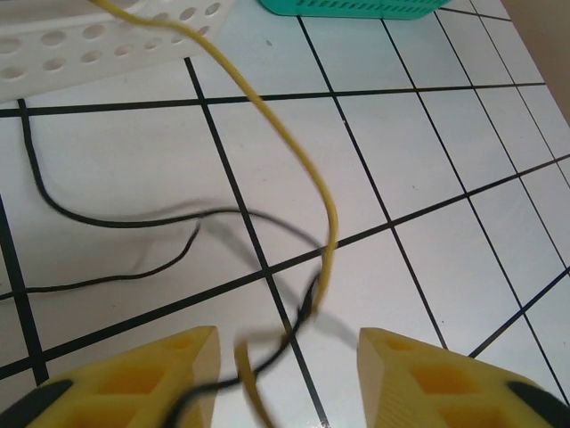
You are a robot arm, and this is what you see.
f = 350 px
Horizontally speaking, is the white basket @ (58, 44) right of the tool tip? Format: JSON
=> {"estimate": false}
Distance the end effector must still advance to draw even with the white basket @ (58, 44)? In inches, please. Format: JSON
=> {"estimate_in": 3.2}
